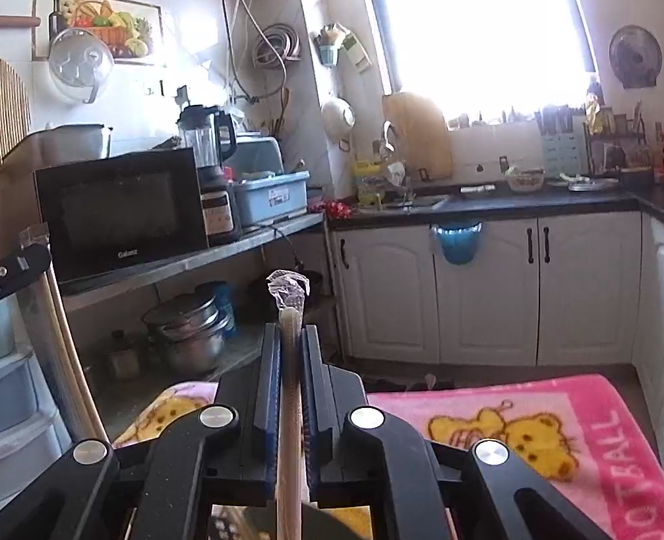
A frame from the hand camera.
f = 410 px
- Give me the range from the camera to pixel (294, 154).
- 1.94 m
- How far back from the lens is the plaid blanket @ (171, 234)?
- Plaid blanket not found
